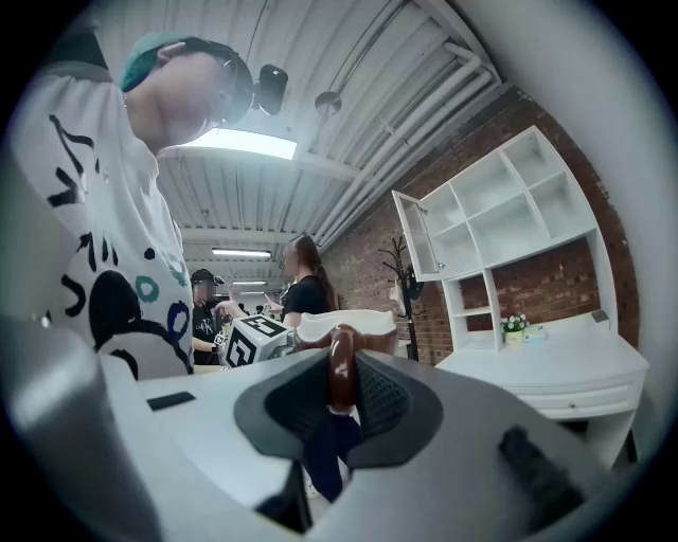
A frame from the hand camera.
Farther one, the point at <291, 214> or the point at <325, 185>?
a: the point at <291, 214>
b: the point at <325, 185>

a: the point at <291, 214>

Tell me the depth offset from the point at <431, 312> to the point at <234, 259>.
a: 2.35 metres
b: 8.57 metres
c: 4.49 metres
d: 16.37 metres

a: 2.35 metres

What is the distance between the camera and the point at <394, 196>?
a: 1.52 metres
b: 1.04 metres
c: 2.23 metres

b: 1.04 metres

Which is nearest the camera out of the point at <305, 210> and the point at <291, 126>?
a: the point at <291, 126>
b: the point at <305, 210>

a: the point at <291, 126>

